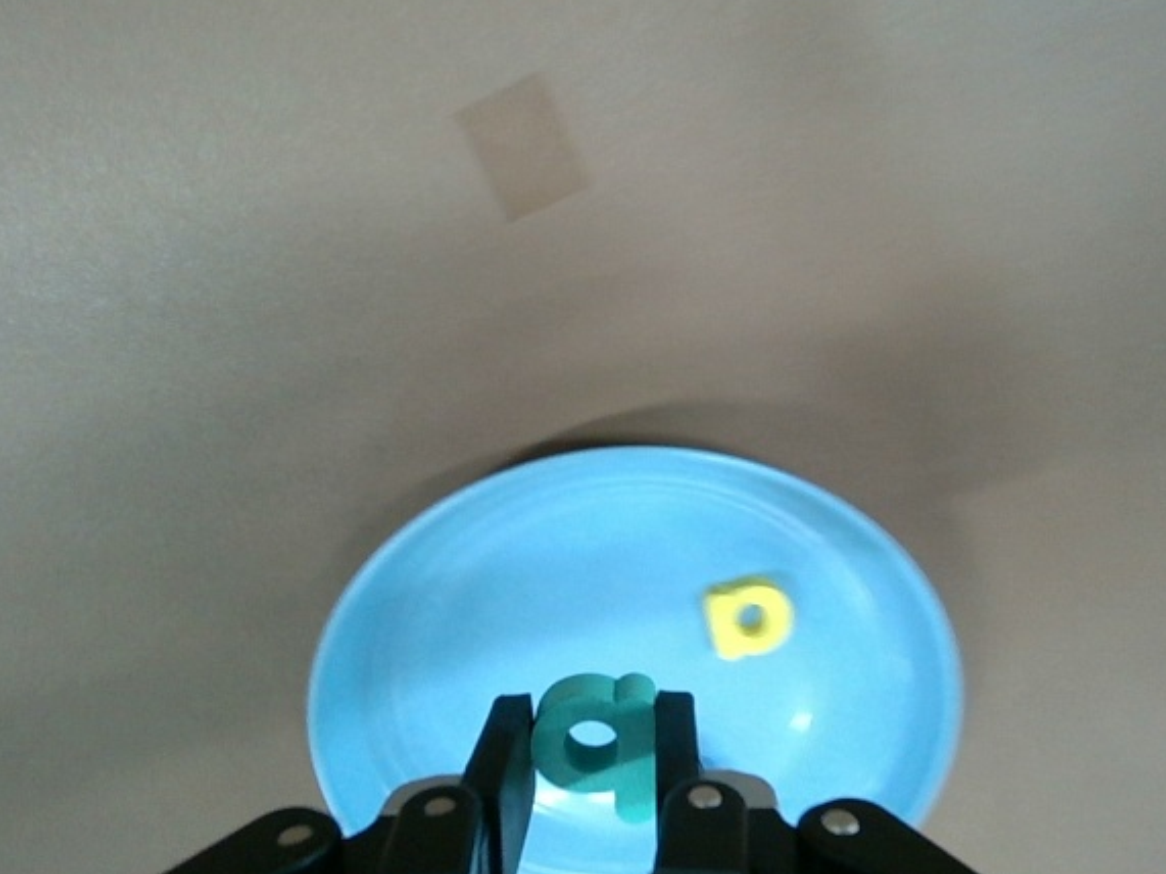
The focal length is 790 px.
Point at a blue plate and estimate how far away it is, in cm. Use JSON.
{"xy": [566, 564], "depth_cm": 23.8}
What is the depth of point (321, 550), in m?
0.238
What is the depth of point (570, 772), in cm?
14.6
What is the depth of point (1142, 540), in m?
0.252
